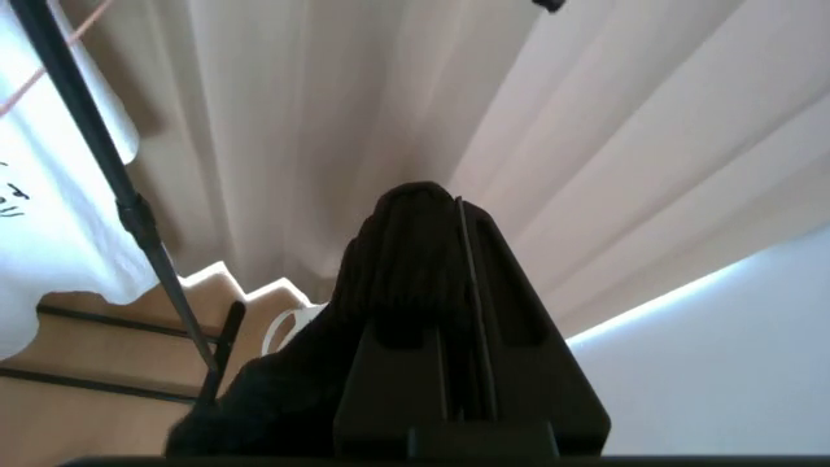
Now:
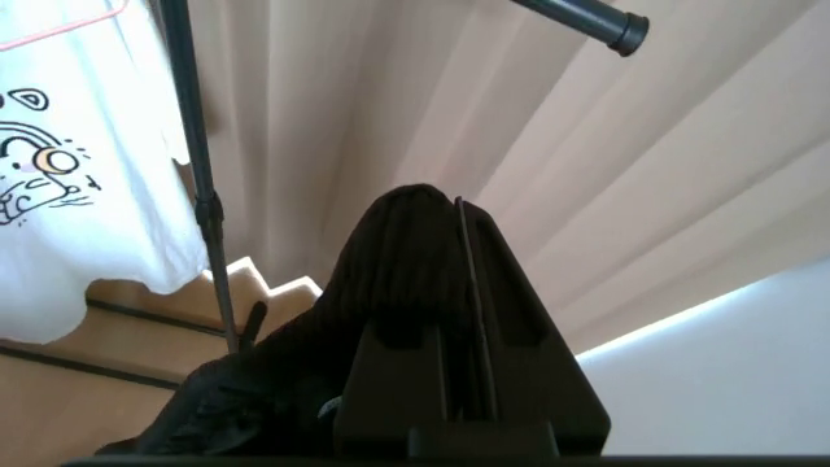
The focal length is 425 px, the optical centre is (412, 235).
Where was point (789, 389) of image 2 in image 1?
[788, 367]
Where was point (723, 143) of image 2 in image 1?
[706, 107]
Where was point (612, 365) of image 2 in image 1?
[605, 347]
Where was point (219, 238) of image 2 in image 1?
[157, 243]
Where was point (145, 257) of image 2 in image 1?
[94, 267]
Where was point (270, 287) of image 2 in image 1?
[246, 291]
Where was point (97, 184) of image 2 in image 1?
[24, 193]
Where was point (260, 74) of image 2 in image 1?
[191, 61]
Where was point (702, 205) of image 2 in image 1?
[688, 177]
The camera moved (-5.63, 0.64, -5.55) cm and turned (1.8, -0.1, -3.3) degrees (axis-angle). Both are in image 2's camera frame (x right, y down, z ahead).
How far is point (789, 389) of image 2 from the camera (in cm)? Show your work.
Match in image 1: (788, 367)
Lens distortion: small
Without the rotation = (788, 367) rotated by (-1.8, 0.1, 3.3) degrees = (785, 404)
Shift in y = 404 − 389 = 15 px
Pixels from centre = 404 − 235 = 169 px
Depth = (focal length × move down − pixels from centre × move ahead) / shift = (425 × 0.64 − 169 × (-5.55)) / 15 = (272 − (-937.95)) / 15 = 1209.95 / 15 = 80.7 cm
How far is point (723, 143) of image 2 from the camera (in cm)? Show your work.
Match in image 1: (706, 107)
Lens distortion: small
Without the rotation = (706, 107) rotated by (-1.8, 0.1, 3.3) degrees = (711, 138)
Shift in x = 711 − 723 = -12 px
Pixels from centre = 711 − 412 = 299 px
Depth = (focal length × move right − pixels from centre × move ahead) / shift = (425 × (-5.63) − 299 × (-5.55)) / (-12) = (-2392.75 − (-1659.45)) / (-12) = -733.3 / (-12) = 61.1 cm
